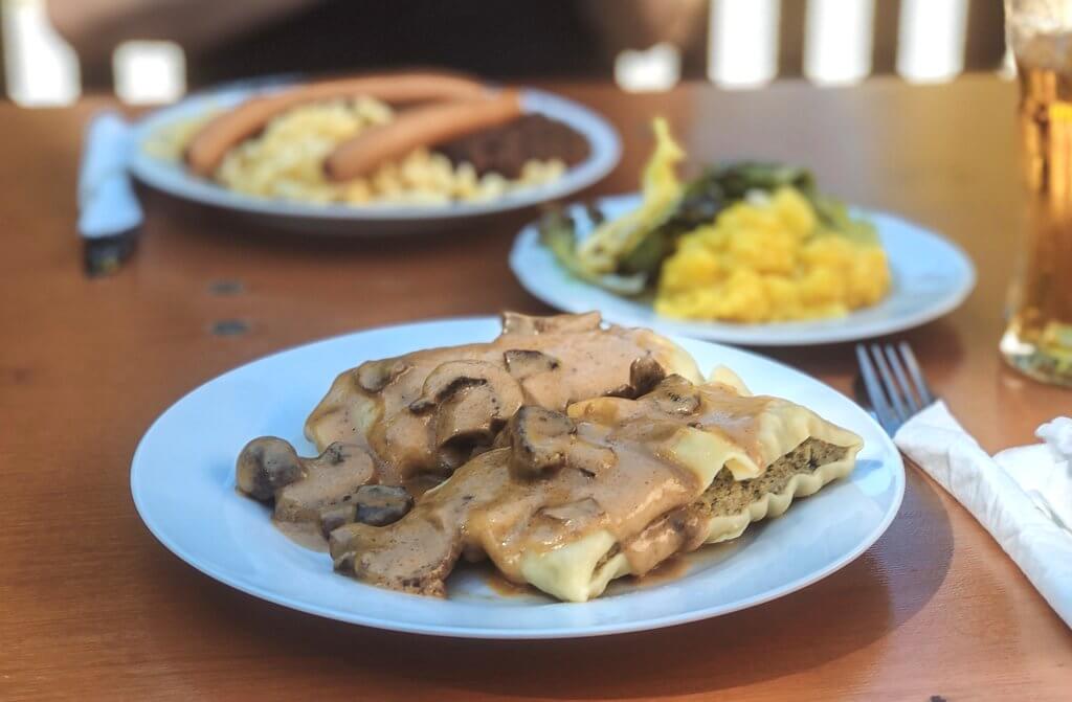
| the large white plate at pixel (474, 608) distance to camera | 68cm |
| the second white plate at pixel (366, 213) distance to camera | 101cm |
| the ravioli at pixel (605, 488) distance to camera | 70cm |
| the spot at (36, 311) distance to camera | 96cm |
| the pair of sausage distance to camera | 106cm |
| the spot at (240, 525) distance to camera | 72cm |
